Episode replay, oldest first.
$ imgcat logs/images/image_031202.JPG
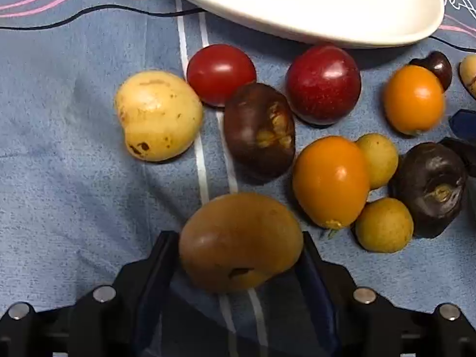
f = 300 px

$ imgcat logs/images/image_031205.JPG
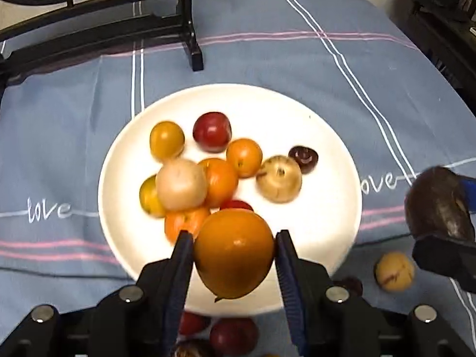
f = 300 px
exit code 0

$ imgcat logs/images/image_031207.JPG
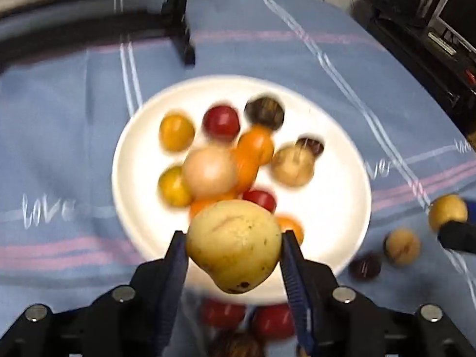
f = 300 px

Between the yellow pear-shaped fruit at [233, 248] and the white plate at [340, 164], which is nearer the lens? the yellow pear-shaped fruit
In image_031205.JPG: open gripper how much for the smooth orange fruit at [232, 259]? 1.3 in
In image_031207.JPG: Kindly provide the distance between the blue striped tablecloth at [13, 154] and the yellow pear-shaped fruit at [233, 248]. 11.7 in
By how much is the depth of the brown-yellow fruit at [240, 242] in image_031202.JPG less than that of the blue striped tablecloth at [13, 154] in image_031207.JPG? 6.8 in
